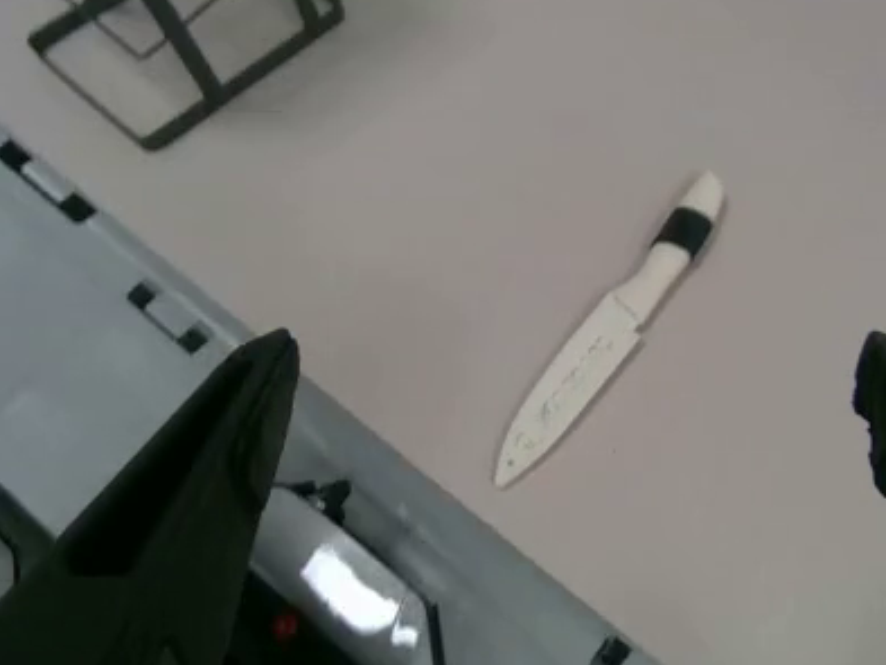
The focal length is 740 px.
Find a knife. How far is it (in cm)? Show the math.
Position in the image: (609, 350)
Edge pixels: (495, 478), (723, 190)
Size in pixels = sqrt((723 - 495)**2 + (478 - 190)**2) = 367 px
Actual size ~ 17.7 cm
Depth = focal length * actual size / size in pixels = 740 * 17.7 / 367 = 35.7 cm
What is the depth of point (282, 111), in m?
0.384
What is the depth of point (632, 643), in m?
0.301
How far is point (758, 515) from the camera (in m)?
0.310
